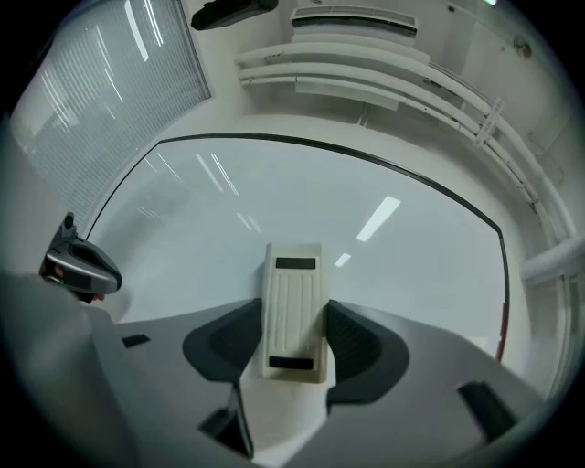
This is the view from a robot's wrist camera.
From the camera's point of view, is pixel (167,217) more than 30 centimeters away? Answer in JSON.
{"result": false}
